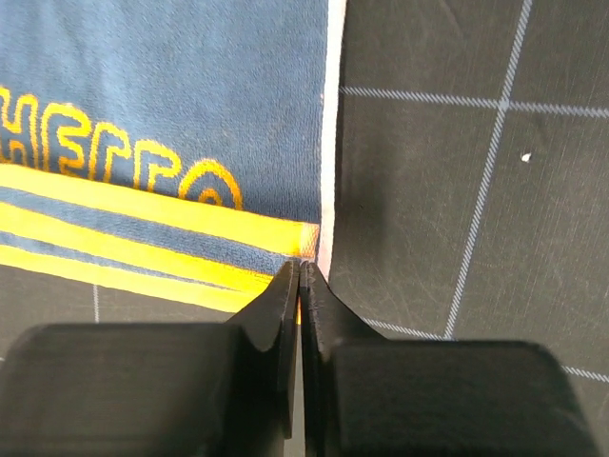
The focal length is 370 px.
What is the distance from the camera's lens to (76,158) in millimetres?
205

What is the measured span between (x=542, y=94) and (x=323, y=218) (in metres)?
0.101

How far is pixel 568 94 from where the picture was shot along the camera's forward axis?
0.141m

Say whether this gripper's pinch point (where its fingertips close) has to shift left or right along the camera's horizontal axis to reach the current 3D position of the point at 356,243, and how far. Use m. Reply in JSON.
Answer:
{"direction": "right", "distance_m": 0.027}

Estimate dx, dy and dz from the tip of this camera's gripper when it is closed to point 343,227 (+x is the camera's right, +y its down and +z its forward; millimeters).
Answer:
(21, -19, 31)

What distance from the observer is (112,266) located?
220 millimetres

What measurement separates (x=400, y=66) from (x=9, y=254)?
10.38 inches

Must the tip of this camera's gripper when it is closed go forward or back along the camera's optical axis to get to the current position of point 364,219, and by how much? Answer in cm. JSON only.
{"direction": "forward", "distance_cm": 2.7}

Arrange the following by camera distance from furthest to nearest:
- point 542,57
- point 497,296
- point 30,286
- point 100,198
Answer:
point 30,286 → point 100,198 → point 497,296 → point 542,57

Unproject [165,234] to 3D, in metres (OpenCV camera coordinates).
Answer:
(-0.073, 0.003, 0.192)

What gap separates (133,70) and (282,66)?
0.076 m

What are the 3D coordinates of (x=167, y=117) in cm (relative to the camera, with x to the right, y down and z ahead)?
(-6.7, -5.4, 18.1)

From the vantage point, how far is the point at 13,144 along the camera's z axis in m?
0.216

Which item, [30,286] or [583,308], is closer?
[583,308]

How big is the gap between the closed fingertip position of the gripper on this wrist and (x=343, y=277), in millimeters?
43

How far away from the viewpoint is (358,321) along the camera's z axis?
3.49 inches

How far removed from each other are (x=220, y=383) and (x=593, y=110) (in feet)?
0.555

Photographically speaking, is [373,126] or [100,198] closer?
[373,126]

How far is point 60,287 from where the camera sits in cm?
24.8

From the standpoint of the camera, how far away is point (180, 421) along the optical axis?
0.029m

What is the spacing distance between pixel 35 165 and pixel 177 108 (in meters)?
0.105

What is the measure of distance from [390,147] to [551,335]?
110mm

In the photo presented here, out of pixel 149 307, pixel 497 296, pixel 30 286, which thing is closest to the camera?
pixel 497 296

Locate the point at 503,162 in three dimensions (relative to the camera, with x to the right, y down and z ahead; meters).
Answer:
(0.082, -0.027, 0.153)

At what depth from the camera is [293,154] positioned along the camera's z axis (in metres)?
0.170

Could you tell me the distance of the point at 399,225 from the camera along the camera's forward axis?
0.172 m

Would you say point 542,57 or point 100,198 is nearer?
point 542,57
